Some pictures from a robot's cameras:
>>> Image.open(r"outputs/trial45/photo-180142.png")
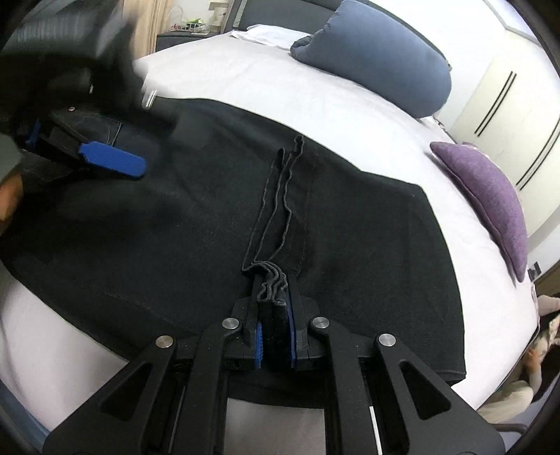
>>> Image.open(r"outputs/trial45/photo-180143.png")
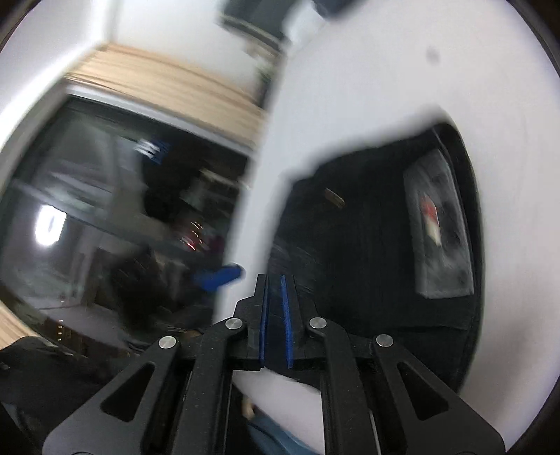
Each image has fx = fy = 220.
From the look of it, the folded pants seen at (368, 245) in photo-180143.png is 17.0 cm from the camera.
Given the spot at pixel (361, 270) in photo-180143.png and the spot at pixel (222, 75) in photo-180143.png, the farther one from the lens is the spot at pixel (222, 75) in photo-180143.png.
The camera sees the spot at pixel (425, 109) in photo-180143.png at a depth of 13.9 cm.
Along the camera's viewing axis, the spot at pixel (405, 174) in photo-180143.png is 15.3 cm out.
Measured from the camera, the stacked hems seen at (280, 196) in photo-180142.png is 18.2 cm away.
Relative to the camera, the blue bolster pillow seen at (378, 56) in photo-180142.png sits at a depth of 58.6 cm.
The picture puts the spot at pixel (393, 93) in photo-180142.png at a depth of 70.0 cm.
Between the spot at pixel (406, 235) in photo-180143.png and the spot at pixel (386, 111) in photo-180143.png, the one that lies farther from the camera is the spot at pixel (386, 111) in photo-180143.png.
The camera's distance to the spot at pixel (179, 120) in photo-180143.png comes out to 170.3 cm.
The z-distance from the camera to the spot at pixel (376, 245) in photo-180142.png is 18.3 cm.
